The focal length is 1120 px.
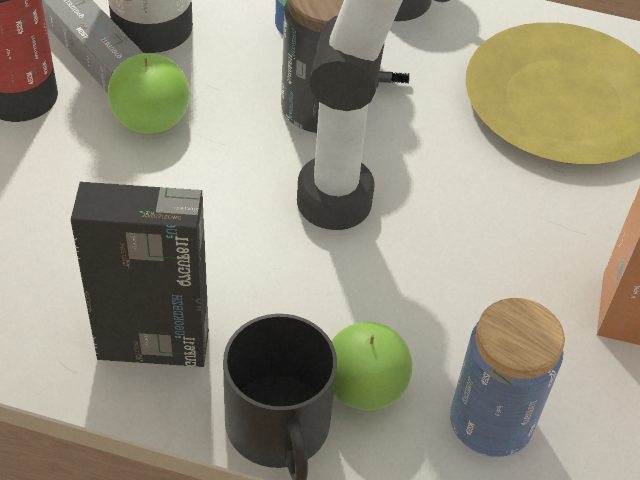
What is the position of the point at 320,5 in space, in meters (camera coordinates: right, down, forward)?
(0.000, -0.216, 1.032)

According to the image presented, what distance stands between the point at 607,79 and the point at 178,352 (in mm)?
568

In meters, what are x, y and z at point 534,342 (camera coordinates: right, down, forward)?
(0.158, 0.075, 0.824)

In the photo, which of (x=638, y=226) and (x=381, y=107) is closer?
(x=638, y=226)

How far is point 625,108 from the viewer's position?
117.1 cm

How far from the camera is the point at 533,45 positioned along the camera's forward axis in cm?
121.8

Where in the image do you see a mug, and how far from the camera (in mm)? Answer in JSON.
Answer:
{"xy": [281, 378], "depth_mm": 945}

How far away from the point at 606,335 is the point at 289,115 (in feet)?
1.245

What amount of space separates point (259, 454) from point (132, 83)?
390mm

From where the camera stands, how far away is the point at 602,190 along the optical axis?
110.4 cm

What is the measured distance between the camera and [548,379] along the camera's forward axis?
2.716ft

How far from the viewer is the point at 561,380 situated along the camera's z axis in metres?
0.963

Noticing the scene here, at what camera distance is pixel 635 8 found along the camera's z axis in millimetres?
2542

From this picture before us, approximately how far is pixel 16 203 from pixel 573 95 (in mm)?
580

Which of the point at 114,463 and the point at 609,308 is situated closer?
the point at 609,308

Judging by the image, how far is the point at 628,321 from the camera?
96.8 cm

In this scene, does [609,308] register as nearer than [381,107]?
Yes

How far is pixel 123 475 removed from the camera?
1754 millimetres

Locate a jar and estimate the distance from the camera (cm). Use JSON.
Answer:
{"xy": [506, 376], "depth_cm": 82.3}
